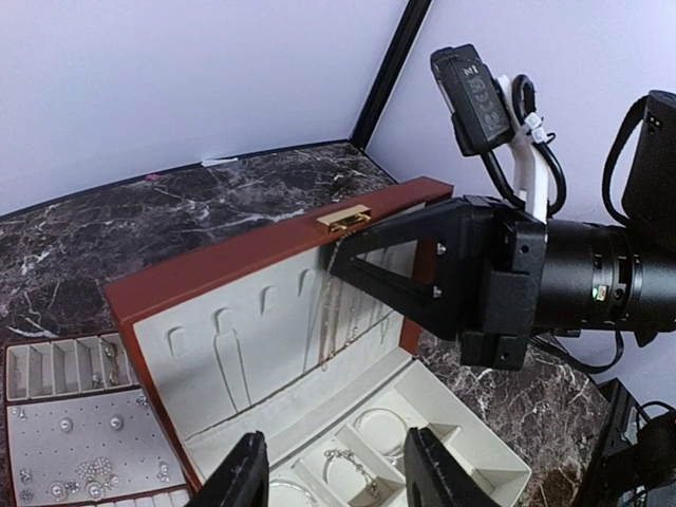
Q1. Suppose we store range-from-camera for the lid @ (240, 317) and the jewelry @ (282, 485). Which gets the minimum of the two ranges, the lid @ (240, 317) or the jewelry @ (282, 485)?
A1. The lid

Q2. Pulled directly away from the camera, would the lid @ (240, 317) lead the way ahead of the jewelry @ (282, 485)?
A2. No

